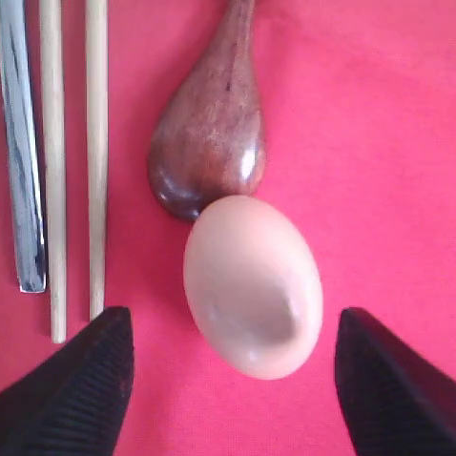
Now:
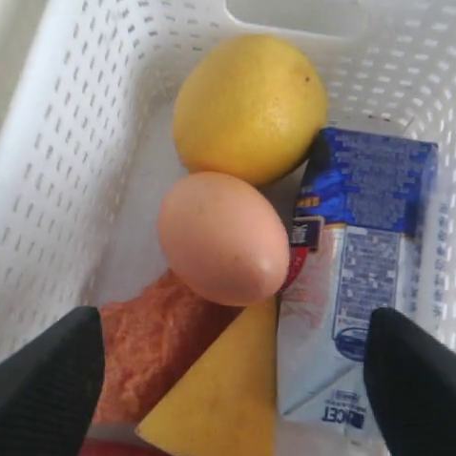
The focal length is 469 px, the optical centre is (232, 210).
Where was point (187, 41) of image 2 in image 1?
out of view
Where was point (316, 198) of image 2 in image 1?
out of view
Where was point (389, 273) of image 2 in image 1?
out of view
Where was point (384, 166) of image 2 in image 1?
out of view
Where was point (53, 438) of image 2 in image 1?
on the gripper
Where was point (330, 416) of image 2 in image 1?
out of view
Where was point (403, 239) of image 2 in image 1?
out of view
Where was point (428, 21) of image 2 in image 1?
out of view
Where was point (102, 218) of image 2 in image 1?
out of view
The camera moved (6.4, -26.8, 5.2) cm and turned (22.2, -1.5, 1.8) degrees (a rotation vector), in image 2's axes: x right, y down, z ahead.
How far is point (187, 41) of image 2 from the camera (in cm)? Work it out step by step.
Same point in image 1: out of view, so can't triangulate
Estimated depth ≈ 20.1 cm
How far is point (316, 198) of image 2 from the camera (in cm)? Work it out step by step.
Same point in image 1: out of view, so can't triangulate
Estimated depth ≈ 17.2 cm
